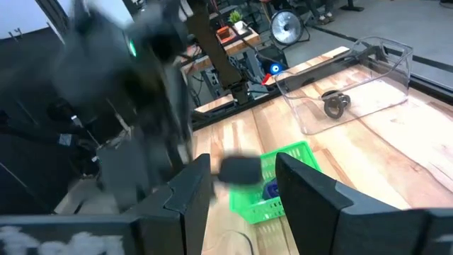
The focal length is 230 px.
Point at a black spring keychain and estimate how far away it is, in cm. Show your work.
Position in the image: (337, 102)
Endpoints: (326, 113), (341, 93)
Apparent size = sqrt((341 - 326)^2 + (113 - 93)^2) = 25 px
Real size ≈ 5.2 cm
Depth = focal length * real size / apparent size = 230 * 5.2 / 25 = 47.8 cm
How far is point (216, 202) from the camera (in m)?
0.461
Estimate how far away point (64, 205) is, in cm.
252.7
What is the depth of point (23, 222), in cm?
3.4
